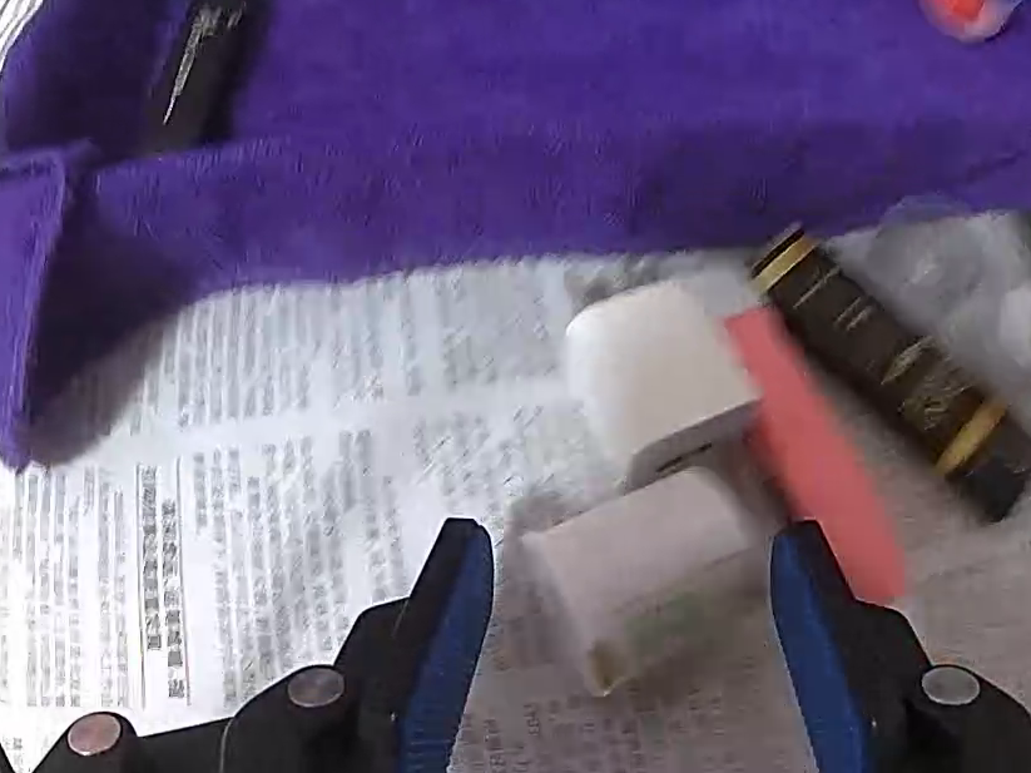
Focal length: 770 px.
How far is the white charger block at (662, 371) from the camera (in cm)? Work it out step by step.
True size ≈ 2.9 cm
Opposite edges: (584, 411), (728, 339)
Size in pixels = √((728 - 584)² + (411 - 339)²) = 161 px
Depth = focal length × true size / size in pixels = 770 × 2.9 / 161 = 13.9 cm
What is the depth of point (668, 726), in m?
0.124
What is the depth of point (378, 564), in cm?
13.4
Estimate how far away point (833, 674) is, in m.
0.081
